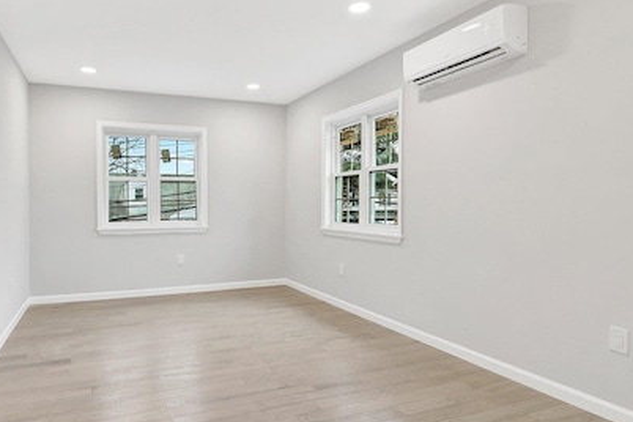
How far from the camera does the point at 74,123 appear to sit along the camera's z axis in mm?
4401

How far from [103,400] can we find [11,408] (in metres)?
0.47

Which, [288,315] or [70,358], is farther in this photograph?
[288,315]

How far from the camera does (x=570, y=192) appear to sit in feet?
8.39

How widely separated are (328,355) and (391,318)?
934 millimetres

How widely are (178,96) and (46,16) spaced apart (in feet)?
7.28

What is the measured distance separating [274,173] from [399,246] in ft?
7.77

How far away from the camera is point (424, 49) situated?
3214 mm

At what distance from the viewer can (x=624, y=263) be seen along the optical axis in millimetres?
2355

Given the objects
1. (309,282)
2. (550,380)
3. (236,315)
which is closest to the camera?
(550,380)

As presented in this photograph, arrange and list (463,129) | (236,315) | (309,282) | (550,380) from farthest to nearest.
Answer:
(309,282), (236,315), (463,129), (550,380)

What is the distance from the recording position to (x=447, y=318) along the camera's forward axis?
3298 millimetres

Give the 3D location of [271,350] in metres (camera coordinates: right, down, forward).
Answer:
(-0.37, 1.07, 3.16)

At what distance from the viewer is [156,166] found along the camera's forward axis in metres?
4.97

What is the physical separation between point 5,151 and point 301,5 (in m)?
2.62

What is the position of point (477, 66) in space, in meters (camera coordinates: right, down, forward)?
(1.05, -0.97, 2.96)

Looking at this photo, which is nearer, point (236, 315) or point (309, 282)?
point (236, 315)

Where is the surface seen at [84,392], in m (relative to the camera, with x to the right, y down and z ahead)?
(-1.39, 1.08, 2.29)

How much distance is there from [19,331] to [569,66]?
4499 millimetres

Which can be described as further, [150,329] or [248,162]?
[248,162]

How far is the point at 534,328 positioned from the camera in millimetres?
2747

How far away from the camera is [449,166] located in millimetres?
3303

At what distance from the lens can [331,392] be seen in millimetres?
2509
